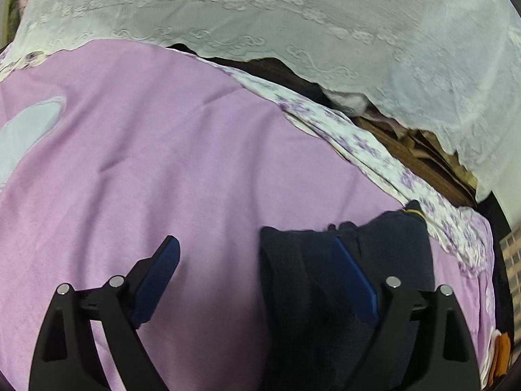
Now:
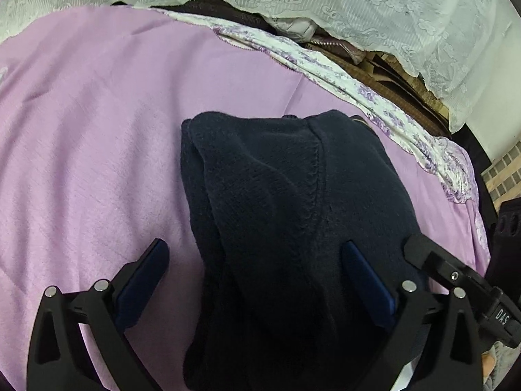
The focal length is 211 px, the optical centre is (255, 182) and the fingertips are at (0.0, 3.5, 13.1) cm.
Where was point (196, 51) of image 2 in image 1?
[267, 135]
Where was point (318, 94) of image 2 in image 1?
[368, 189]
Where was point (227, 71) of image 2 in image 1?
[295, 164]
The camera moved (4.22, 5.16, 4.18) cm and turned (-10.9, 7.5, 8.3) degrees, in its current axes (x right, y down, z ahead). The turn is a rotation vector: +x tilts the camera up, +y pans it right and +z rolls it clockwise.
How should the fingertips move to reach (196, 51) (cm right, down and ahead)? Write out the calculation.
Match in image 1: (267, 135)
Lens distortion: too large to triangulate
Estimated depth ~ 22.5 cm
Right of the camera ~ -7.6 cm
Down from the camera ~ -16.9 cm
Offset = (right, down, depth) - fingertips = (-7.6, -16.9, 22.5) - (0.0, 3.5, 13.1) = (-7.6, -20.4, 9.4) cm
Would closing now pinch that exact spot? no
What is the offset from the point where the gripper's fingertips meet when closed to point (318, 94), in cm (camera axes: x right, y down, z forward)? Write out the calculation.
Match in image 1: (368, 189)
Lens distortion: too large to triangulate
Estimated depth ~ 26.1 cm
Right of the camera ~ 8.7 cm
Down from the camera ~ -12.1 cm
Offset = (right, down, depth) - fingertips = (8.7, -12.1, 26.1) - (0.0, 3.5, 13.1) = (8.7, -15.6, 13.0) cm
Would closing now pinch that exact spot? no
